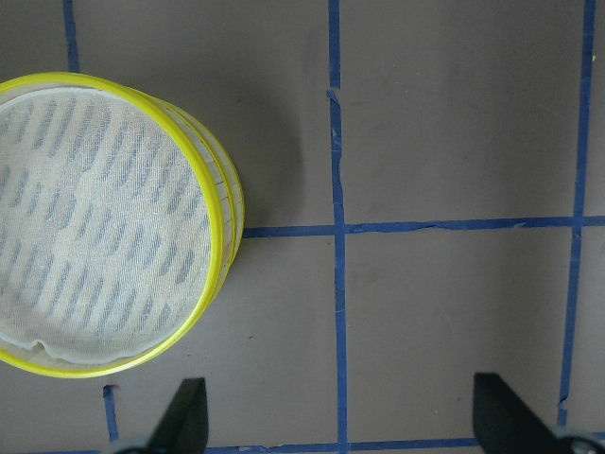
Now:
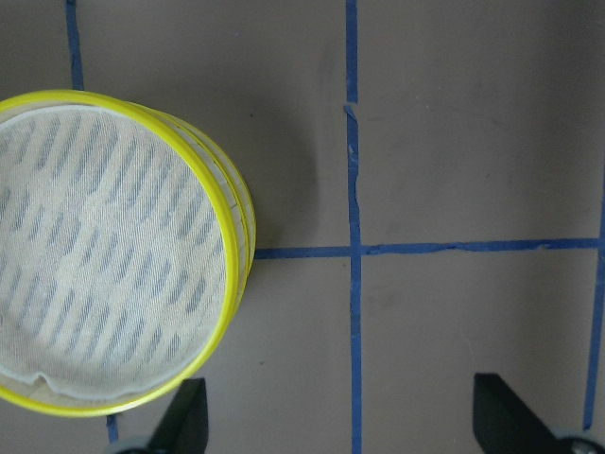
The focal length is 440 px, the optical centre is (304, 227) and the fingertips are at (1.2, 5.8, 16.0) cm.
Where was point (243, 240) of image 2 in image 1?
[228, 216]
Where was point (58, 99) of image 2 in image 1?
[55, 81]
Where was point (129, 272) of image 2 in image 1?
[121, 246]
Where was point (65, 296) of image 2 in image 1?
[62, 268]
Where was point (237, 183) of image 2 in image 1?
[225, 163]
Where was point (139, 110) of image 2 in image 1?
[131, 92]
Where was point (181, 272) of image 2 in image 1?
[171, 245]
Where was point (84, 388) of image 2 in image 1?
[80, 353]
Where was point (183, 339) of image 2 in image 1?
[173, 308]
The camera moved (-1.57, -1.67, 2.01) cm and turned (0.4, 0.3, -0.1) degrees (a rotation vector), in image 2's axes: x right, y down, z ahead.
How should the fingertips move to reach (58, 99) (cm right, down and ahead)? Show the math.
Same point in image 1: (55, 81)
Lens distortion: small, but the parallax is too slight for a reliable depth
Estimated depth ≈ 27.6 cm
Right of the camera = (x - centre x) * depth / focal length = (58 - 304) * 27.6 / 440 = -15.4 cm
Down from the camera = (y - centre y) * depth / focal length = (99 - 227) * 27.6 / 440 = -8.0 cm
Offset = (right, down, depth) - fingertips = (-15.4, -8.0, 27.6) - (1.2, 5.8, 16.0) = (-16.6, -13.8, 11.6) cm
If I closed now, would that point be between the fingertips? no
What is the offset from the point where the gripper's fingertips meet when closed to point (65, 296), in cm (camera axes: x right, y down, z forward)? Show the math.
Same point in image 1: (62, 268)
Lens distortion: small
With the camera's turn undone = (62, 268) rotated by (-0.4, -0.3, 0.1) degrees = (59, 271)
Disparity in y = 271 - 296 = -25 px
Pixels from centre = 271 - 227 = 44 px
Depth = (focal length * move down - pixels from centre * move ahead) / disparity = (440 * (-1.67) - 44 * 2.01) / (-25) = (-734.8 - 88.44) / (-25) = -823.24 / (-25) = 32.9 cm
Right of the camera = (x - centre x) * depth / focal length = (65 - 304) * 32.9 / 440 = -17.9 cm
Down from the camera = (y - centre y) * depth / focal length = (296 - 227) * 32.9 / 440 = 5.2 cm
Offset = (right, down, depth) - fingertips = (-17.9, 5.2, 32.9) - (1.2, 5.8, 16.0) = (-19.1, -0.6, 16.9) cm
If I closed now, would that point be between the fingertips? no
